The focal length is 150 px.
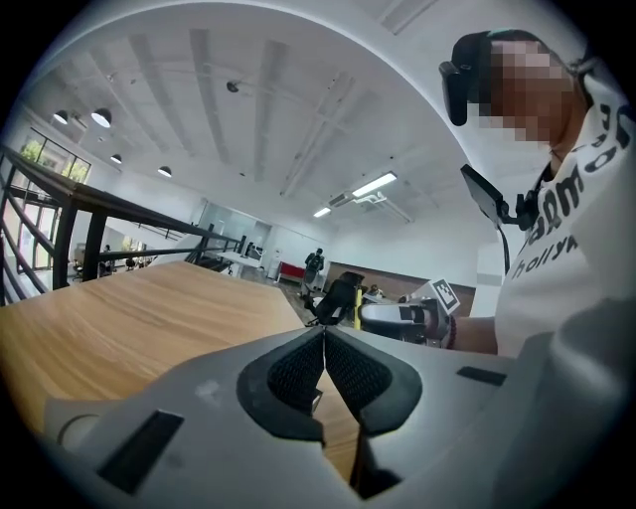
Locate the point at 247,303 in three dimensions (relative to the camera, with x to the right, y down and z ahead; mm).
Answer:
(-358, 237, 664)

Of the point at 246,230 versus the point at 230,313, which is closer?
the point at 230,313

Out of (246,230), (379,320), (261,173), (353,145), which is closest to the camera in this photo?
(379,320)

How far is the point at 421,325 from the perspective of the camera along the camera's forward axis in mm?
194

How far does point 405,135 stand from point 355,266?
12.589 feet

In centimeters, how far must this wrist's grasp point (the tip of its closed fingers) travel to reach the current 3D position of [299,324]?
59.8

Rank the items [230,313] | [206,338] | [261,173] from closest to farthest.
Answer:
[206,338] → [230,313] → [261,173]

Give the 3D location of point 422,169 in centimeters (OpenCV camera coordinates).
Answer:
(191.6, -162.6, 231.7)

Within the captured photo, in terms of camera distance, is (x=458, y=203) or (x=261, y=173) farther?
(x=261, y=173)

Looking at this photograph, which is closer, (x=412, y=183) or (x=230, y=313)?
(x=230, y=313)

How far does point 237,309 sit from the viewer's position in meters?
0.554

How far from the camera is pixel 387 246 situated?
12.886 ft

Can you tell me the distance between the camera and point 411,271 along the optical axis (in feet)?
10.104

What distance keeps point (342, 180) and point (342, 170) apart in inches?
16.30

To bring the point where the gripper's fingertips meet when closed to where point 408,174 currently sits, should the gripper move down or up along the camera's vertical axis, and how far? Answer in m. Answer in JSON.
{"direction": "up", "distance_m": 1.692}

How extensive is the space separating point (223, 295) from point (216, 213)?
6.560m

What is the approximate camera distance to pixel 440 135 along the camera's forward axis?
155.3 centimetres

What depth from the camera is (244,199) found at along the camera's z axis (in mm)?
5385

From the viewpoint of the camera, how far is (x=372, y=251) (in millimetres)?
4379

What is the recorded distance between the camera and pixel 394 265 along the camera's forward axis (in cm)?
356.0

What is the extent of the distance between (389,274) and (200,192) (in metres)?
7.382

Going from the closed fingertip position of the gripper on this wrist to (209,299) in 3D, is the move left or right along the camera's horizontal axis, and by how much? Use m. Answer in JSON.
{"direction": "left", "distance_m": 0.480}

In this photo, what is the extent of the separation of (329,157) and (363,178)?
37.43 inches

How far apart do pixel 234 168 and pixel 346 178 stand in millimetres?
4497

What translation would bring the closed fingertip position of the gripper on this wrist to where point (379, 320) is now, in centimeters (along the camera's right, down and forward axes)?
(7.1, 3.7, 8.0)

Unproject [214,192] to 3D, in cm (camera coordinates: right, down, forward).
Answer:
(-432.8, -251.0, 501.5)

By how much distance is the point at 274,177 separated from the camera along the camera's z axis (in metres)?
4.871
